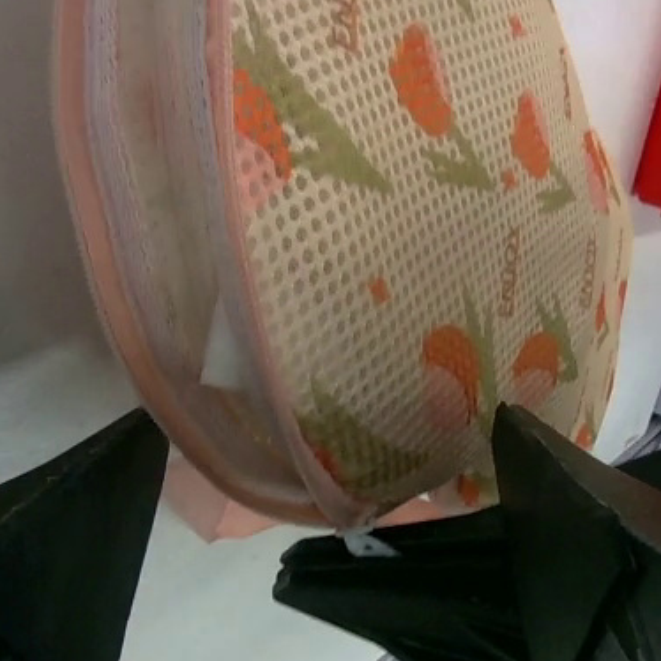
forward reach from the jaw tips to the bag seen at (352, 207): 1.1 cm
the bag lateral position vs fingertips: right 0.4 cm
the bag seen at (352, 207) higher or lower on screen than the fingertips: higher
